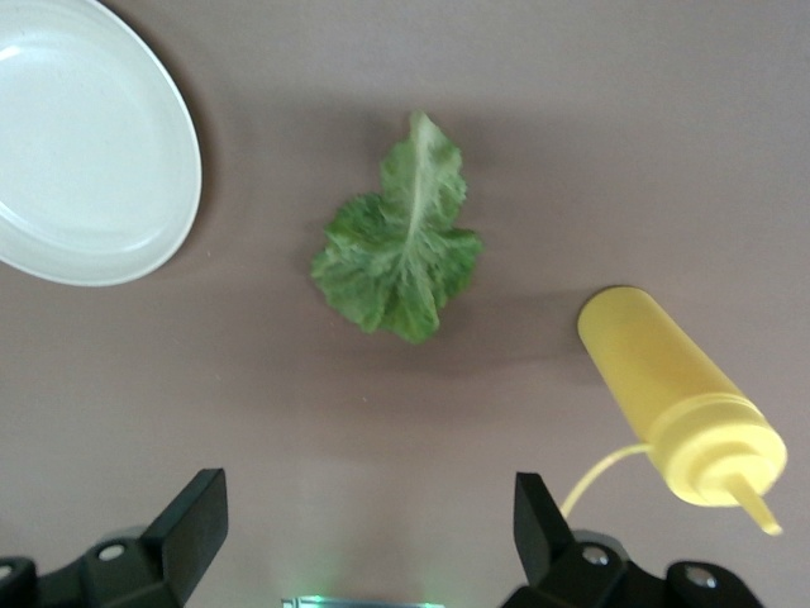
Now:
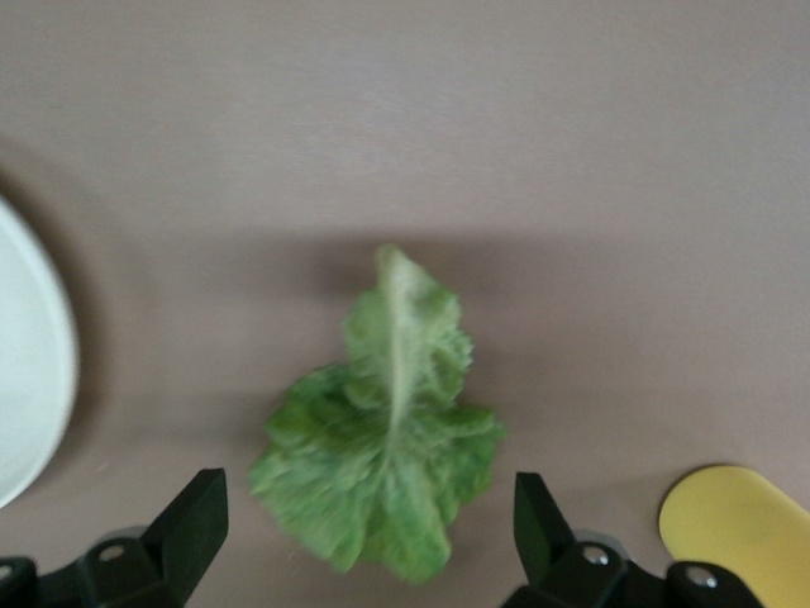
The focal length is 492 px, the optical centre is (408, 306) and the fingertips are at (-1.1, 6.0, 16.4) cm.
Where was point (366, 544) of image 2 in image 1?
[384, 317]
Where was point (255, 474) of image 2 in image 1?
[314, 262]
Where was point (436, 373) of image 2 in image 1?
[441, 202]
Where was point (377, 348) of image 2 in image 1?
[403, 182]
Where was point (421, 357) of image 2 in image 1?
[433, 190]
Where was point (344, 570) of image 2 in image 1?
[369, 331]
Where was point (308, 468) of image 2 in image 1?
[350, 261]
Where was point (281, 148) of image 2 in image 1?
[347, 30]
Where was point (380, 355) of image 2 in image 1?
[405, 187]
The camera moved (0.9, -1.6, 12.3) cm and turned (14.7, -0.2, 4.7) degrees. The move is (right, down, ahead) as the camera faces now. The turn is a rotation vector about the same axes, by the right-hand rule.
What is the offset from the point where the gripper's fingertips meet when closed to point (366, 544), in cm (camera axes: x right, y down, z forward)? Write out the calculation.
Same point in image 1: (384, 317)
Lens distortion: small
Corrected for the turn = (384, 317) rotated by (-14.7, 0.2, -4.7) degrees = (391, 449)
Parallax in y = 449 - 544 = -95 px
Pixels from centre = 449 - 306 = 143 px
Depth = (focal length × move down - pixels from centre × move ahead) / parallax = (492 × (-1.6) - 143 × 12.3) / (-95) = (-787.2 - 1758.9) / (-95) = -2546.1 / (-95) = 26.8 cm
Right of the camera = (x - centre x) × depth / focal length = (366 - 408) × 26.8 / 492 = -2.3 cm
Down from the camera = (y - centre y) × depth / focal length = (544 - 306) × 26.8 / 492 = 13.0 cm
From the fingertips = (right, down, depth) - fingertips = (-2.3, 13.0, 26.8) - (-1.1, 6.0, 16.4) = (-1.2, 7.0, 10.4) cm
Between the fingers? no
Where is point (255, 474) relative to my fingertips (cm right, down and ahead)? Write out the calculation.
Same point in image 1: (314, 262)
Lens distortion: small
Corrected for the turn = (314, 262) rotated by (-14.7, 0.2, -4.7) degrees = (317, 397)
Parallax in y = 397 - 474 = -77 px
Pixels from centre = 397 - 306 = 91 px
Depth = (focal length × move down - pixels from centre × move ahead) / parallax = (492 × (-1.6) - 91 × 12.3) / (-77) = (-787.2 - 1119.3) / (-77) = -1906.5 / (-77) = 24.8 cm
Right of the camera ≈ -7.8 cm
Down from the camera ≈ 8.6 cm
From the fingertips = (right, down, depth) - fingertips = (-7.8, 8.6, 24.8) - (-1.1, 6.0, 16.4) = (-6.7, 2.6, 8.4) cm
Between the fingers? no
